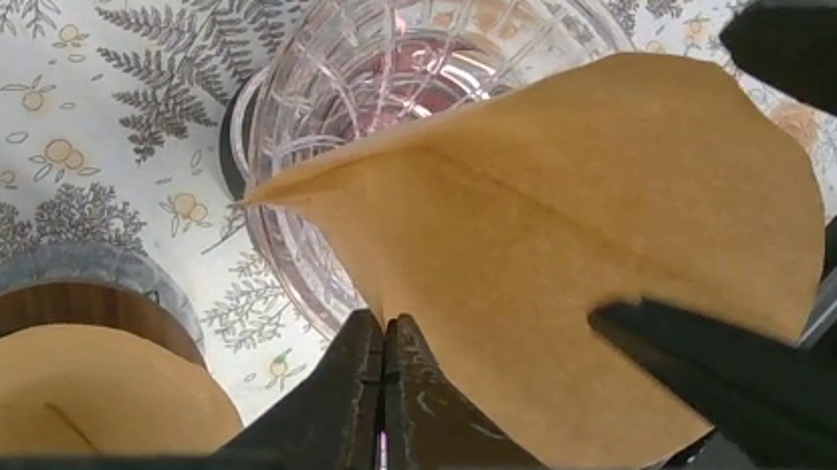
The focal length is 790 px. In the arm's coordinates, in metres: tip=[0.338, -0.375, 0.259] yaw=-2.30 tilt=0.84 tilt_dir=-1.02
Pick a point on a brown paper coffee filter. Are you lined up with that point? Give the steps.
Brown paper coffee filter: pixel (624, 178)
Going straight down, the gripper lands at: (232, 229)
Error right in the image ~ 0.051 m
Error up in the image ~ 0.028 m
Image right, in the arm's axes = (cos(yaw), sin(yaw)) = (cos(-2.30), sin(-2.30)) = (-0.666, -0.746)
Image up, in the arm's axes = (-sin(yaw), cos(yaw)) = (0.746, -0.666)
Move = error right * image right + error up * image up = 0.051 * (-0.666, -0.746) + 0.028 * (0.746, -0.666) = (-0.013, -0.057) m
New position = tip + move = (0.338, -0.375) + (-0.013, -0.057) = (0.325, -0.432) m
Length of the move = sqrt((-0.013)**2 + (-0.057)**2) = 0.058 m
Lined up (within 0.02 m)? 0.058 >= 0.02, so no
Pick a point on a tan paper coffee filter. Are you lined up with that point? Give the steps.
Tan paper coffee filter: pixel (47, 390)
Going straight down, the gripper lands at: (232, 229)
Error right in the image ~ -0.065 m
Error up in the image ~ -0.025 m
Image right, in the arm's axes = (cos(yaw), sin(yaw)) = (cos(-2.30), sin(-2.30)) = (-0.666, -0.746)
Image up, in the arm's axes = (-sin(yaw), cos(yaw)) = (0.746, -0.666)
Move = error right * image right + error up * image up = -0.065 * (-0.666, -0.746) + (-0.025) * (0.746, -0.666) = (0.025, 0.065) m
New position = tip + move = (0.338, -0.375) + (0.025, 0.065) = (0.363, -0.310) m
Length of the move = sqrt(0.025**2 + 0.065**2) = 0.070 m
Lined up (within 0.02 m)? 0.070 >= 0.02, so no
